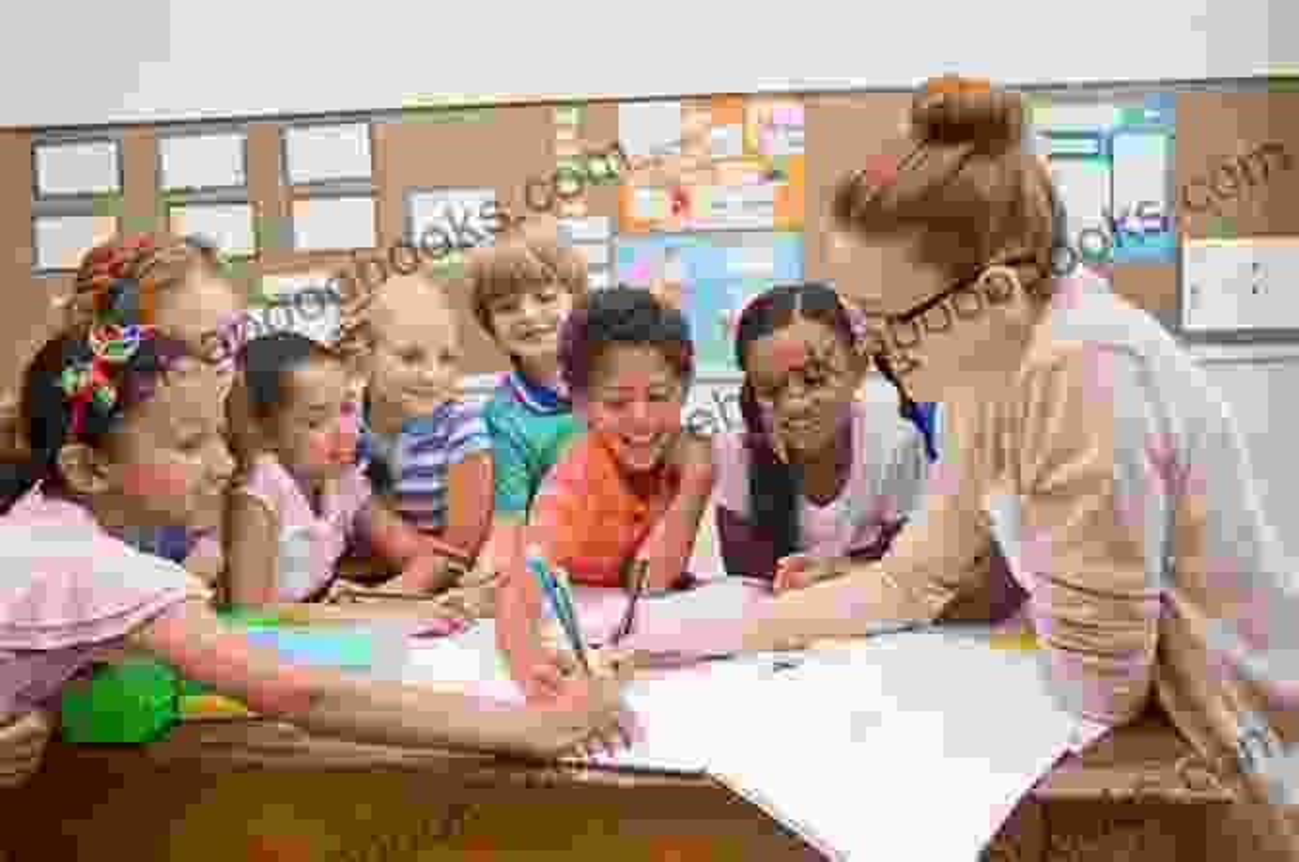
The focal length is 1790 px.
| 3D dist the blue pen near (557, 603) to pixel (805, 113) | 2 feet |
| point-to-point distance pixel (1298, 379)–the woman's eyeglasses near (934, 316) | 2 feet |
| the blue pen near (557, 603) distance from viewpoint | 5 feet |
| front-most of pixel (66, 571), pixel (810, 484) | Pixel (66, 571) |
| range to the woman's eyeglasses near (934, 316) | 4 feet |
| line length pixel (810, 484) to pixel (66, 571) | 2 feet |
